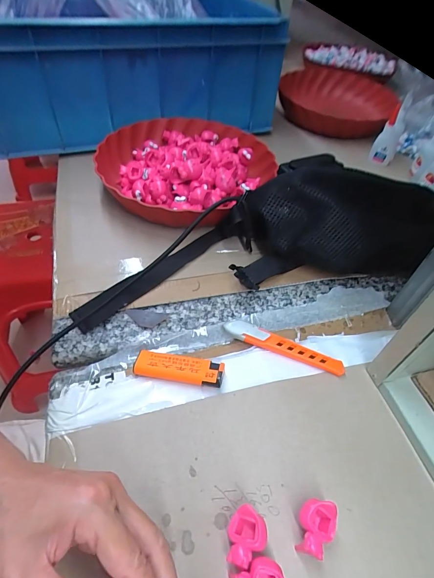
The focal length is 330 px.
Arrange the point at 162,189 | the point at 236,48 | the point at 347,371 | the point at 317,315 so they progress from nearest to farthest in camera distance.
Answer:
1. the point at 347,371
2. the point at 317,315
3. the point at 162,189
4. the point at 236,48

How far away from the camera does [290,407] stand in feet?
0.962

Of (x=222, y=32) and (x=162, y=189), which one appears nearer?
(x=162, y=189)

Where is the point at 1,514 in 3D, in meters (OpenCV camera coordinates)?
(-0.114, 0.119, 0.177)

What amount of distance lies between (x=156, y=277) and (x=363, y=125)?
1.660 ft

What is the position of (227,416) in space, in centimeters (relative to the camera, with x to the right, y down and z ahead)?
(0.9, 10.9, 28.6)

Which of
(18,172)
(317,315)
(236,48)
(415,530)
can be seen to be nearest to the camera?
(415,530)

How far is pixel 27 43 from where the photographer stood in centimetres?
41.0

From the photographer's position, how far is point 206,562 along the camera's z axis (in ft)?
0.735

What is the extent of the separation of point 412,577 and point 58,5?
928 millimetres

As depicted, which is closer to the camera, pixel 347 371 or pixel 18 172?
pixel 347 371

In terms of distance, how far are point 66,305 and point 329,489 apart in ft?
0.959

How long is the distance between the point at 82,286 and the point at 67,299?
2.1 centimetres

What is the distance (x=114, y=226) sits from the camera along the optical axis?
43.1 cm

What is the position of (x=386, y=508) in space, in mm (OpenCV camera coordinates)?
(126, 164, 249)

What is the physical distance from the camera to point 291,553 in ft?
0.748

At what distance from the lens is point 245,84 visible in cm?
59.7

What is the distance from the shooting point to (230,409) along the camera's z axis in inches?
11.38

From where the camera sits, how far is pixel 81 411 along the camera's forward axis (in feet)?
0.929

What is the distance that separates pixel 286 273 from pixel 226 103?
1.352 ft

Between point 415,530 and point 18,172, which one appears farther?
point 18,172

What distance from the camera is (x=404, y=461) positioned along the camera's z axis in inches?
10.82

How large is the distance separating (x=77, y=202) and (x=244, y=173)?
23.7 cm
